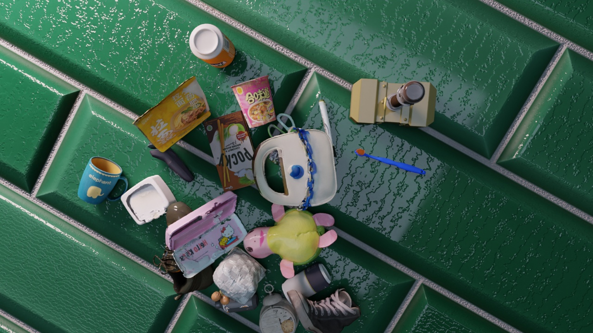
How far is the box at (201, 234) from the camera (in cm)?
103.2
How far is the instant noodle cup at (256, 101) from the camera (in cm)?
103.8
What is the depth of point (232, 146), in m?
1.061
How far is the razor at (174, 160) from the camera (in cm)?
109.0
